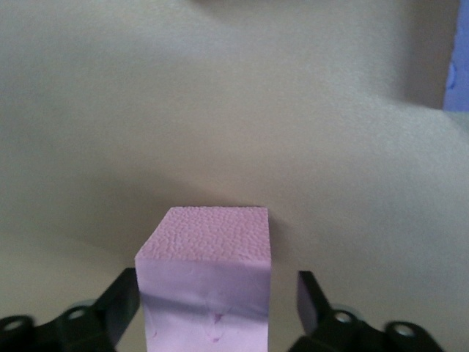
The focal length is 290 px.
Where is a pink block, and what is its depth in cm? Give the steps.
Location: (202, 264)
Opposite edges: (138, 279), (270, 279)
Size in pixels = 270 - 138 = 132 px
Actual size ≈ 5.6 cm
Depth = focal length * actual size / size in pixels = 290 * 5.6 / 132 = 12.3 cm
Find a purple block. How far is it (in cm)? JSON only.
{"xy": [456, 97], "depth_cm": 14.0}
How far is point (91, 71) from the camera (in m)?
0.154
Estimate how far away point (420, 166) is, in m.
0.160
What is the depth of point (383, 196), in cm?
16.6
